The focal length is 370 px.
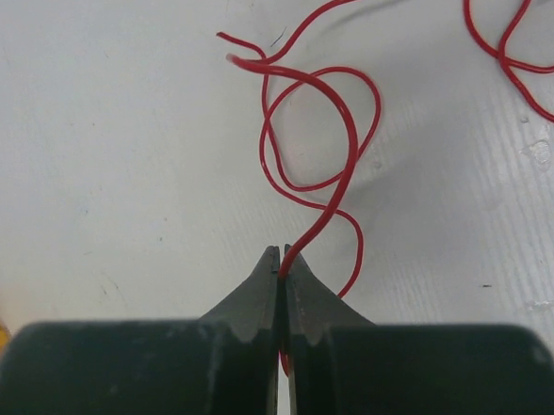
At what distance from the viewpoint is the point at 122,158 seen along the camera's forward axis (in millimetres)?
278

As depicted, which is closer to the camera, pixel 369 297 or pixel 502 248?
pixel 502 248

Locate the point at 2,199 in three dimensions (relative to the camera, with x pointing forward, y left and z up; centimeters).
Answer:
(35.5, 26.3, 0.8)

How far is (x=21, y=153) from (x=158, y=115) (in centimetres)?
16.5

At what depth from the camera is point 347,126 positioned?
0.201 m

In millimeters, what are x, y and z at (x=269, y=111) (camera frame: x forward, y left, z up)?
(220, 4, 57)

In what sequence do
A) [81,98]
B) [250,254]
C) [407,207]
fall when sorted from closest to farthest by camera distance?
1. [407,207]
2. [250,254]
3. [81,98]

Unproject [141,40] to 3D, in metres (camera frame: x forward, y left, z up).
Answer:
(0.252, 0.092, 0.114)

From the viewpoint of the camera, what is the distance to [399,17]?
18.2 centimetres

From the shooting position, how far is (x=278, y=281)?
0.104 meters

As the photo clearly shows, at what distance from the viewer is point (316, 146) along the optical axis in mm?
212

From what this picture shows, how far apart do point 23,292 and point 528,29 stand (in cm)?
45.4

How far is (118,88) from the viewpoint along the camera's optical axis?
26.8 cm

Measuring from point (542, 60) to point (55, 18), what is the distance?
0.322 m

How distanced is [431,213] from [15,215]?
0.366 metres

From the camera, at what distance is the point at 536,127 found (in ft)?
0.542

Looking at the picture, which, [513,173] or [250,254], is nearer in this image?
[513,173]

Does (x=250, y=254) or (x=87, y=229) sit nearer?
(x=250, y=254)

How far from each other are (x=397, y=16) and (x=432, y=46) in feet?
0.078

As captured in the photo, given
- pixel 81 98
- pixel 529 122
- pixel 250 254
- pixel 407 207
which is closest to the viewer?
pixel 529 122

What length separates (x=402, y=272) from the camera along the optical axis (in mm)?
204

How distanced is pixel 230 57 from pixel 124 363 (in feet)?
0.725

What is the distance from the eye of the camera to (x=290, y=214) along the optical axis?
0.227 metres
